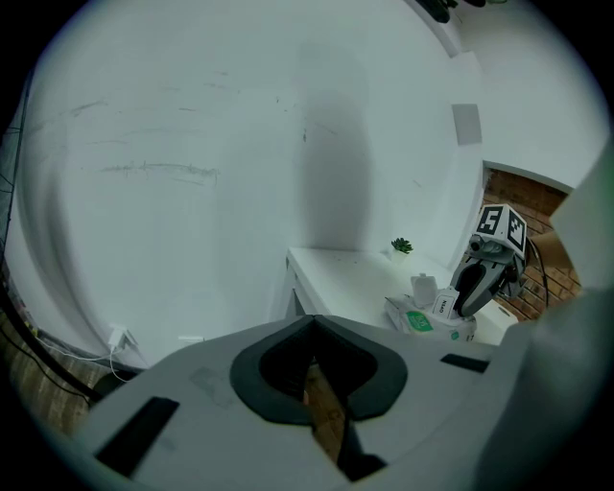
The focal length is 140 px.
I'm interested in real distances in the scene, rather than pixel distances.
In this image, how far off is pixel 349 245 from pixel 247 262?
0.937ft

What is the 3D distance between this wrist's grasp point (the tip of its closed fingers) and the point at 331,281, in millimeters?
150

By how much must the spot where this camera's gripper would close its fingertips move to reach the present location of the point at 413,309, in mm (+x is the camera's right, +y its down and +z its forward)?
(132, 31, 50)

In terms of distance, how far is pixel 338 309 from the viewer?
192mm

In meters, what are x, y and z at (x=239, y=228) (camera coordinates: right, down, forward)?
(-0.145, -0.036, 0.283)

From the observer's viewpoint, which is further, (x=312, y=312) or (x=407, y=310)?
(x=312, y=312)

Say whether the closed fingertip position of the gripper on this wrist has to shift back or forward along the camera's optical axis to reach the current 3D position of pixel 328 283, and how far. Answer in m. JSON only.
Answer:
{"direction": "forward", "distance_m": 0.138}

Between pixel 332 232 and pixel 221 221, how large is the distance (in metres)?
0.266

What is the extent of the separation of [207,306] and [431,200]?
0.928m

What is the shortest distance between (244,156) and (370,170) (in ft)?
1.044

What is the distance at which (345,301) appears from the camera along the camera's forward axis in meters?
0.211

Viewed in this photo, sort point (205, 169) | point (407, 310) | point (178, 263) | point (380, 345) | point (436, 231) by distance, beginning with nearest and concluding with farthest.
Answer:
1. point (380, 345)
2. point (407, 310)
3. point (205, 169)
4. point (178, 263)
5. point (436, 231)

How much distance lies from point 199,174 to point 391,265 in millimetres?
544

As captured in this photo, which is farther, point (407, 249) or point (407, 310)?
point (407, 249)

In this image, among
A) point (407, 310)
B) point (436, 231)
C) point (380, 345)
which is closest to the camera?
point (380, 345)

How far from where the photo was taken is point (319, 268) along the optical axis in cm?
29.2

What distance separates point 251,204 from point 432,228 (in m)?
0.844

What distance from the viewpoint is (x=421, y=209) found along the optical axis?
52.4 centimetres

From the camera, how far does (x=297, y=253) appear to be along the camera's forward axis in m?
0.325

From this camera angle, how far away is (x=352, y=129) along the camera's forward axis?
11.40 inches

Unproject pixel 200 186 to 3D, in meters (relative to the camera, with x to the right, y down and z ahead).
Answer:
(-0.201, -0.111, 0.221)

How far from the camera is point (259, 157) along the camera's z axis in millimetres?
246

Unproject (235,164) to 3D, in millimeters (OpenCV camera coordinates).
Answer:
(-138, -153, 233)

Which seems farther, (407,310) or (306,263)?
(306,263)

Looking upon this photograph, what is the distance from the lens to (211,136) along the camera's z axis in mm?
194

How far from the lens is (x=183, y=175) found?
7.84 inches

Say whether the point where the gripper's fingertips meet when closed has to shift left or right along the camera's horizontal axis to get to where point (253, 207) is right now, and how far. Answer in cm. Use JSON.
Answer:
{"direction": "left", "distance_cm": 12.1}
